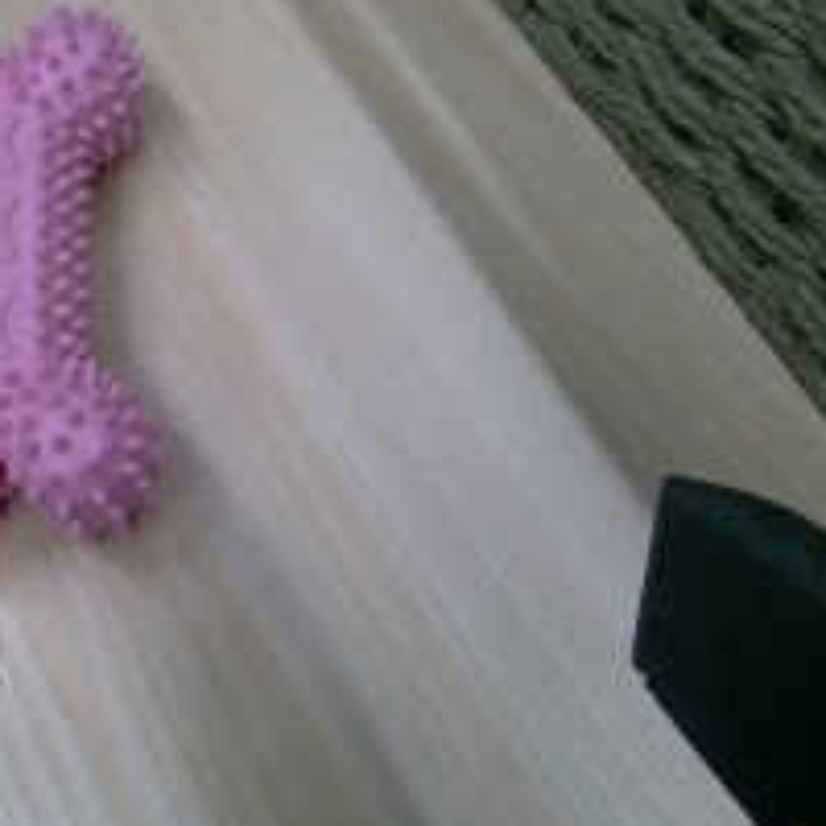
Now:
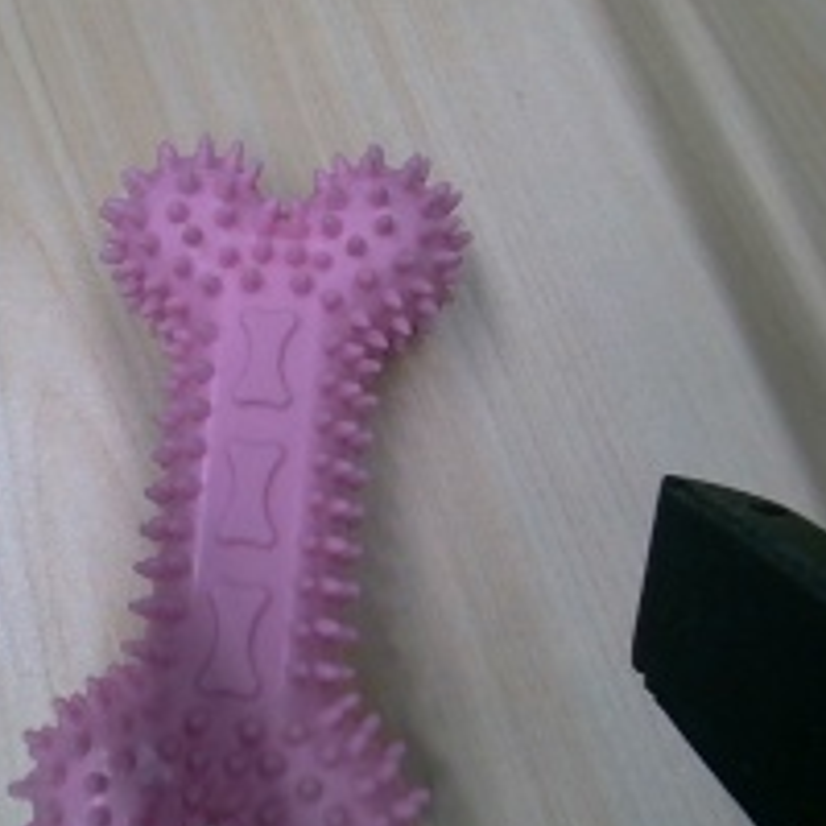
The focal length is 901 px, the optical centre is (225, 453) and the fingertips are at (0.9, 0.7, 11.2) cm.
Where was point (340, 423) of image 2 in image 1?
[59, 179]
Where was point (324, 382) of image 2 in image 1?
[43, 153]
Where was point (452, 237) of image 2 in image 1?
[128, 55]
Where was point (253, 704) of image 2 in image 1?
[10, 360]
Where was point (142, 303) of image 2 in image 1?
out of view
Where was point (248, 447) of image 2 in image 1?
out of view
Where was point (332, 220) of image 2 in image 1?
[36, 51]
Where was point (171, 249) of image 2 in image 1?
out of view
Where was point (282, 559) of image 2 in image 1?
[22, 267]
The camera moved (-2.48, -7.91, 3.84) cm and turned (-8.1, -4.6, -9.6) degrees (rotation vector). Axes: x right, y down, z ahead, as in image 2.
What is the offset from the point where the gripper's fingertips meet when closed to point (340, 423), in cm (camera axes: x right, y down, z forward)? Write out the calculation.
Match in image 1: (59, 179)
Lens distortion: small
Corrected for the turn = (59, 179) rotated by (8.1, 4.6, 9.6) degrees = (186, 17)
Shift in y = 17 - 423 = -406 px
Pixels from centre = 17 - 453 = -436 px
Depth = (focal length * move down - pixels from centre * move ahead) / shift = (901 * (-7.91) - (-436) * 3.84) / (-406) = (-7126.91 - (-1674.24)) / (-406) = -5452.67 / (-406) = 13.4 cm
Right of the camera = (x - centre x) * depth / focal length = (340 - 225) * 13.4 / 901 = 1.7 cm
Down from the camera = (y - centre y) * depth / focal length = (423 - 453) * 13.4 / 901 = -0.4 cm
Offset = (right, down, depth) - fingertips = (1.7, -0.4, 13.4) - (0.9, 0.7, 11.2) = (0.8, -1.1, 2.2) cm
Between the fingers? no
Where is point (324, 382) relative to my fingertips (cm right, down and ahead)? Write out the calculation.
Match in image 1: (43, 153)
Lens distortion: small
Corrected for the turn = (43, 153) rotated by (8.1, 4.6, 9.6) degrees = (174, -14)
Shift in y = -14 - 382 = -396 px
Pixels from centre = -14 - 453 = -467 px
Depth = (focal length * move down - pixels from centre * move ahead) / shift = (901 * (-7.91) - (-467) * 3.84) / (-396) = (-7126.91 - (-1793.28)) / (-396) = -5333.63 / (-396) = 13.5 cm
Right of the camera = (x - centre x) * depth / focal length = (324 - 225) * 13.5 / 901 = 1.5 cm
Down from the camera = (y - centre y) * depth / focal length = (382 - 453) * 13.5 / 901 = -1.1 cm
Offset = (right, down, depth) - fingertips = (1.5, -1.1, 13.5) - (0.9, 0.7, 11.2) = (0.6, -1.8, 2.3) cm
Between the fingers? no
